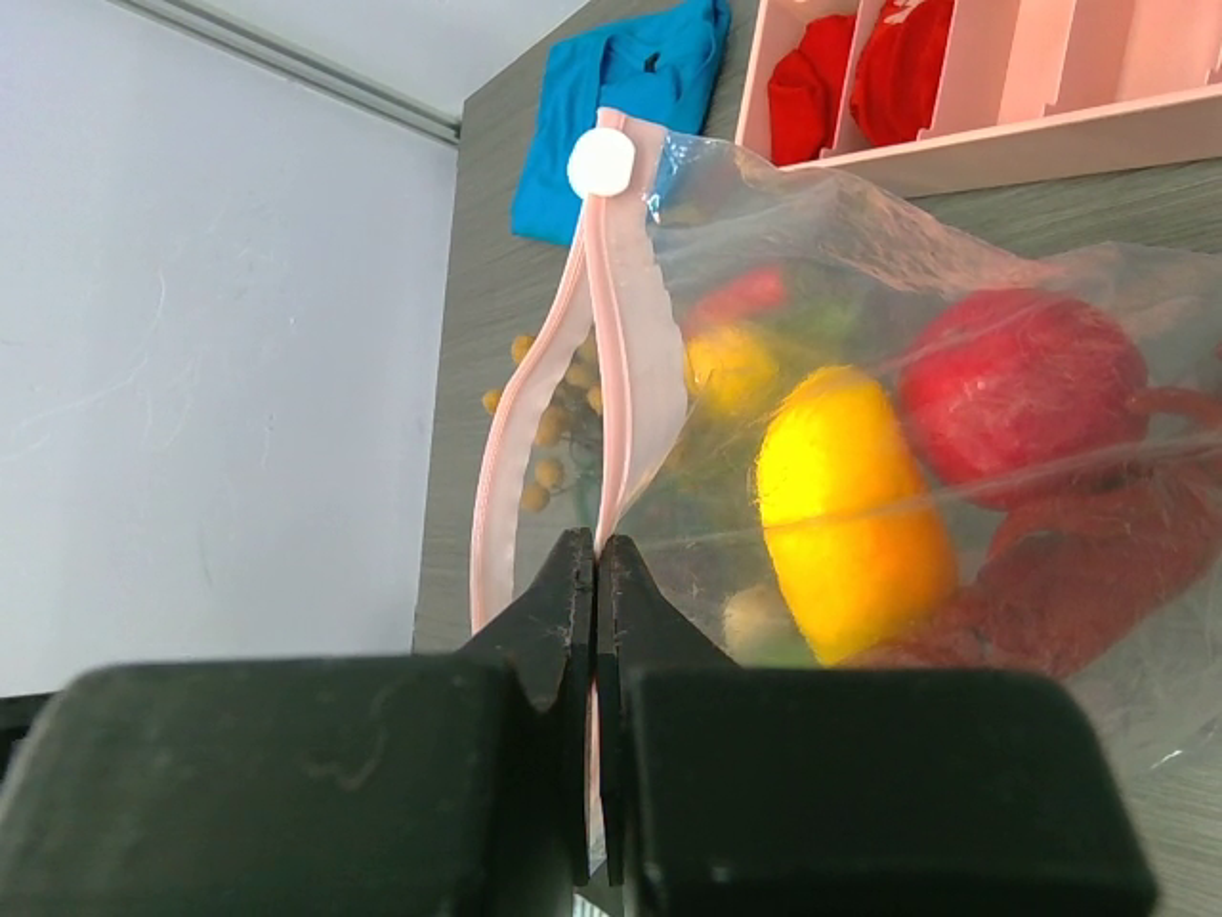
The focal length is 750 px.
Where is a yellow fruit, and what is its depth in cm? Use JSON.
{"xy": [863, 553], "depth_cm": 23.7}
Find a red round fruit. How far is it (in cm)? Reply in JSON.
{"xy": [1020, 381], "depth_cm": 26.5}
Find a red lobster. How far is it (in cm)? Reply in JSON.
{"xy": [1083, 562], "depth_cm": 30.2}
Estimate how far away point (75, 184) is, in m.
0.75
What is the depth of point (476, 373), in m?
0.85
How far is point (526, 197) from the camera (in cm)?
76.4
